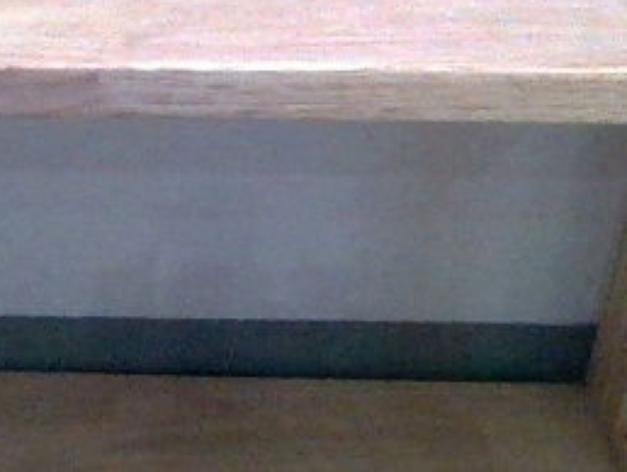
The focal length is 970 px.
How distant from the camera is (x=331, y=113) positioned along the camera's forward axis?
295 mm

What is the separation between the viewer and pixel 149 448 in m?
0.713

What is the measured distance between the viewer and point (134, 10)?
32.1 cm

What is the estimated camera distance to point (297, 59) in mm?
290

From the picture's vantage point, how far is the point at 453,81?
0.290m

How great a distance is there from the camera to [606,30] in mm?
320

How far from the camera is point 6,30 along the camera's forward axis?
0.998 feet

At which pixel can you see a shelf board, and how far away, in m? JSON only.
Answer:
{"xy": [219, 27], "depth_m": 0.311}
